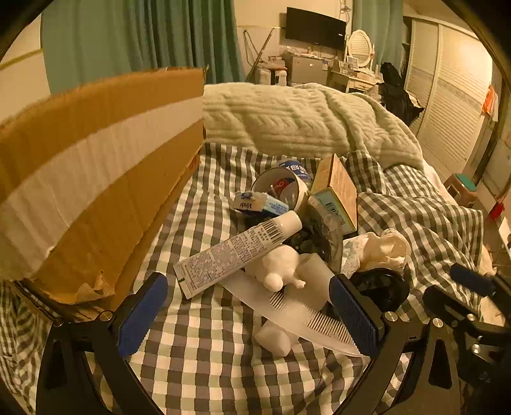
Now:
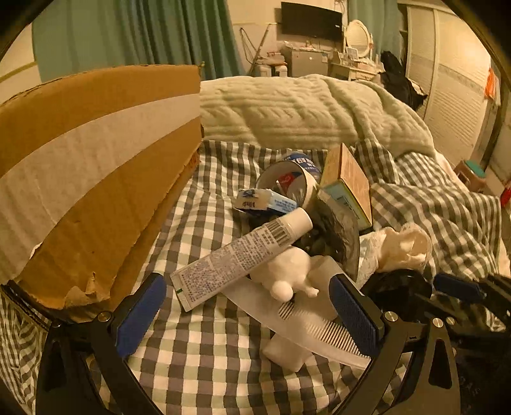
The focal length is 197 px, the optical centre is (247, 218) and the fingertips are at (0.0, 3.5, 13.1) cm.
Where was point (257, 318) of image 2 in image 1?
[251, 305]
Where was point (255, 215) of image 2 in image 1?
[251, 215]
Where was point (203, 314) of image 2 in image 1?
[202, 302]
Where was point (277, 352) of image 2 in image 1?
[268, 338]
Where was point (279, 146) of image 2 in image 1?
[275, 153]
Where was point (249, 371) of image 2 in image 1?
[243, 355]
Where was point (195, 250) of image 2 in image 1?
[196, 244]
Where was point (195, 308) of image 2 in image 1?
[195, 297]
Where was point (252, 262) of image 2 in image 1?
[248, 255]
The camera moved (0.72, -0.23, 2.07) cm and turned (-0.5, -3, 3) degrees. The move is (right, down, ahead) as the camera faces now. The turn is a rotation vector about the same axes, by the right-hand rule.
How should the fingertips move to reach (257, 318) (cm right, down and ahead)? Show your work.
Match in image 1: (251, 305)
Lens distortion: too large to triangulate
Estimated depth ≈ 13.9 cm
Right of the camera ≈ 0.7 cm
Down from the camera ≈ 7.7 cm
From the fingertips = (right, down, depth) - fingertips = (0.7, 7.7, 13.9) - (0.0, 3.5, 13.1) = (0.7, 4.2, 0.8) cm
Between the fingers? no
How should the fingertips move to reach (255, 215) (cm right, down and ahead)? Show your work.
Match in image 1: (251, 215)
Lens distortion: small
With the camera's turn undone = (251, 215) rotated by (0.5, 3, -3) degrees = (261, 213)
Parallax in x = 261 - 255 = 6 px, too small to triangulate
Estimated depth ≈ 20.4 cm
Right of the camera = (x - centre x) · depth / focal length = (255 - 247) · 20.4 / 197 = 0.8 cm
Down from the camera = (y - centre y) · depth / focal length = (215 - 218) · 20.4 / 197 = -0.3 cm
From the fingertips = (right, down, depth) - fingertips = (0.8, -0.3, 20.4) - (0.0, 3.5, 13.1) = (0.8, -3.8, 7.3) cm
Between the fingers? no
